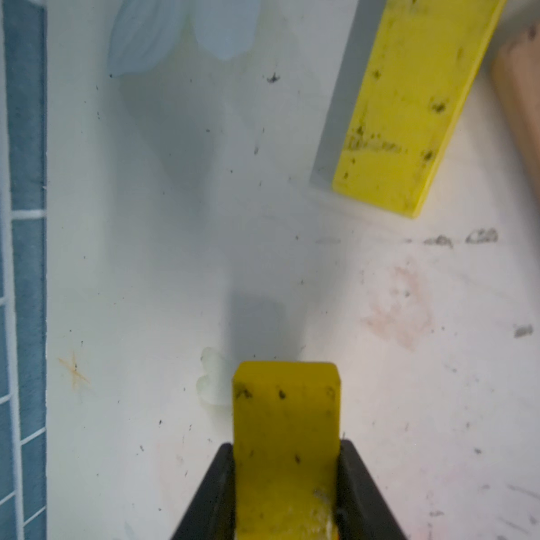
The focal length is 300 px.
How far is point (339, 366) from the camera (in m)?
0.131
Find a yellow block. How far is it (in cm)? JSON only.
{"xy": [433, 38], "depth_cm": 8.5}
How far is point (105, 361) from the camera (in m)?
0.214
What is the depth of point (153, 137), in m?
0.153
